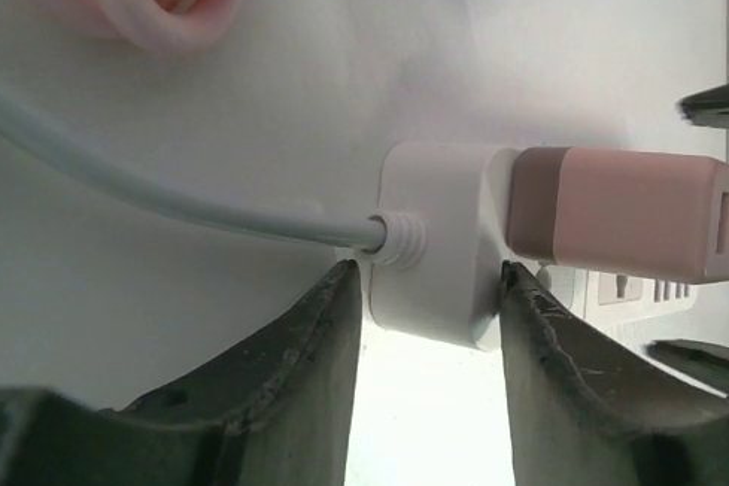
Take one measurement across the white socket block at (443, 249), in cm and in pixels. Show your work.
True size ≈ 4.5 cm
Opposite edges: (434, 338), (455, 145)
Apparent size = √((455 − 434)² + (338 − 145)²) = 194 px
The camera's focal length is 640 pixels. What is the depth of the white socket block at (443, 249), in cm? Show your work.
Distance from the camera = focal length × true size ÷ apparent size = 640 × 4.5 ÷ 194 = 14.8 cm
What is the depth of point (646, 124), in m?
0.29
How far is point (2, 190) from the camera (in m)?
0.10
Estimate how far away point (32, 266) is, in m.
0.10
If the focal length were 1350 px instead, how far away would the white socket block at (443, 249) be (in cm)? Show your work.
Distance from the camera = focal length × true size ÷ apparent size = 1350 × 4.5 ÷ 194 = 31.3 cm
